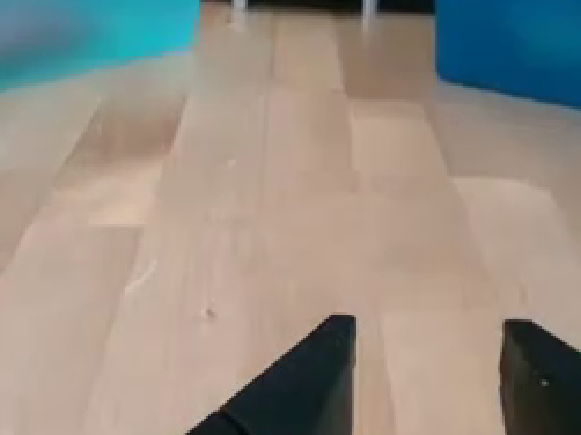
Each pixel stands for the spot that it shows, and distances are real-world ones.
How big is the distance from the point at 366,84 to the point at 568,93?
5.09 inches

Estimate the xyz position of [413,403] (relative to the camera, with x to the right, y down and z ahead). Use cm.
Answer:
(4.0, 6.0, 23.8)

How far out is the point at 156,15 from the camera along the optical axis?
1.641ft

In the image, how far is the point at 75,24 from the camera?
461 mm

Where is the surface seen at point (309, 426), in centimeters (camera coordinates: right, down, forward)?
(0.2, 2.0, 7.1)

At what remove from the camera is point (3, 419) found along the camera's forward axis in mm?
229

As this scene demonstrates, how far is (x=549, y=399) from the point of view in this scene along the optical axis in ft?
0.268

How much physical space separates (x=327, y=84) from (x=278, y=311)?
0.791ft

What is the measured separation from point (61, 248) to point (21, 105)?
156 millimetres

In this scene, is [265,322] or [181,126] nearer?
[265,322]

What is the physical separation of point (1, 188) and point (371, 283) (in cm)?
17.4

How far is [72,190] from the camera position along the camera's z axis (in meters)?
0.351

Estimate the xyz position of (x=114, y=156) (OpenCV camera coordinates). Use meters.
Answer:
(-0.086, -0.030, 0.381)

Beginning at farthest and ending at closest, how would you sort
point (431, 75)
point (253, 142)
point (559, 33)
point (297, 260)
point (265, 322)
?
point (431, 75), point (559, 33), point (253, 142), point (297, 260), point (265, 322)

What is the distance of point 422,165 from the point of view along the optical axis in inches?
15.35

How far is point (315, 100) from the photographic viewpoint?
0.460m

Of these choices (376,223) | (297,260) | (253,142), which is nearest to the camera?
(297,260)

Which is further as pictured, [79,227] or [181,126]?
[181,126]

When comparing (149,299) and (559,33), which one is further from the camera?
(559,33)

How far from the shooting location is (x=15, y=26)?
43.6 cm

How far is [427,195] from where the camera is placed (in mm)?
362

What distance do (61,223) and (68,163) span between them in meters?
0.057

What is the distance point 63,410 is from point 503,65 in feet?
1.159
